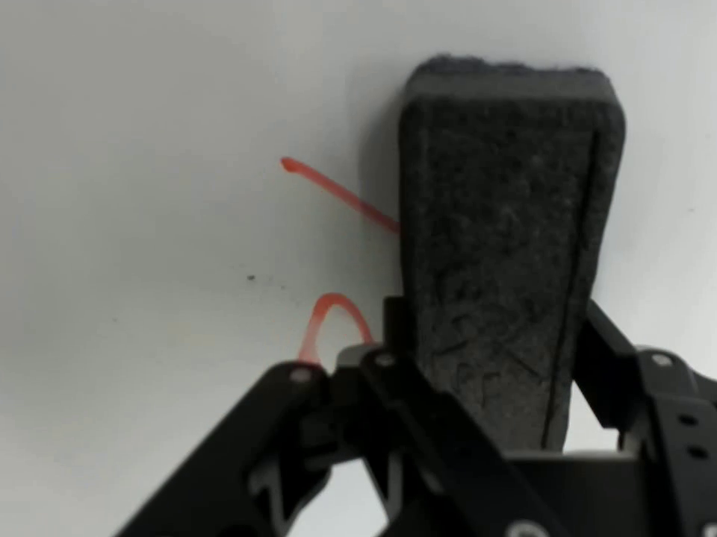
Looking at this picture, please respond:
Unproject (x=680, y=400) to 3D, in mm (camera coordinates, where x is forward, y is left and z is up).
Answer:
(99, -60, -25)

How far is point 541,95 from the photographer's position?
118 mm

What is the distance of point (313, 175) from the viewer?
17.0 centimetres

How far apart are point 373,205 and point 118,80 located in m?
0.082

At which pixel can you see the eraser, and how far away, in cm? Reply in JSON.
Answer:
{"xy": [505, 216], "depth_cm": 12.9}

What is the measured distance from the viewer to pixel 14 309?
207 millimetres

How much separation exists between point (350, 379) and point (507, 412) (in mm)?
57

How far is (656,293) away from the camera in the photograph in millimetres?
176

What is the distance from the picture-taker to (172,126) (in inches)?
6.57

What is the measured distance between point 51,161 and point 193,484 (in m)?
0.131

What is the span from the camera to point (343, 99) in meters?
0.157

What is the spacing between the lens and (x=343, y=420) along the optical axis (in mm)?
117

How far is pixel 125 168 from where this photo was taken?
0.175m

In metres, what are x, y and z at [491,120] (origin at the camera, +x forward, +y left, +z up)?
(0.119, -0.029, 0.033)

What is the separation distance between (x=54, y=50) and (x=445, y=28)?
0.110 m

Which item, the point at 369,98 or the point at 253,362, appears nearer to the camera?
the point at 369,98

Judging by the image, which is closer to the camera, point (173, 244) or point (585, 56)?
point (585, 56)
